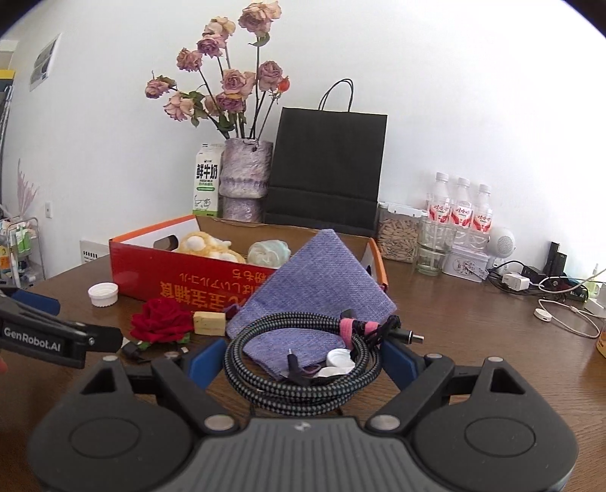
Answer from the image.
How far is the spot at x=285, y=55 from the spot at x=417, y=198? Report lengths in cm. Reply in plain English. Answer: Going straight from the spot at x=285, y=55 to the spot at x=417, y=198 covers 55.8 cm.
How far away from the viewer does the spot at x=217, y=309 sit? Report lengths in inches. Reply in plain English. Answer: The spot at x=217, y=309 is at a depth of 11.6 in.
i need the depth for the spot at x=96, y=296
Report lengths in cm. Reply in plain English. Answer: Looking through the camera, the spot at x=96, y=296 is about 27.5 cm away.
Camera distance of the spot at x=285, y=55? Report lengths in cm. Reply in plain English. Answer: The estimated depth of the spot at x=285, y=55 from the camera is 63.1 cm.
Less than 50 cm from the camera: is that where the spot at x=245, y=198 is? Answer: no
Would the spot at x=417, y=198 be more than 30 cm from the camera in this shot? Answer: yes
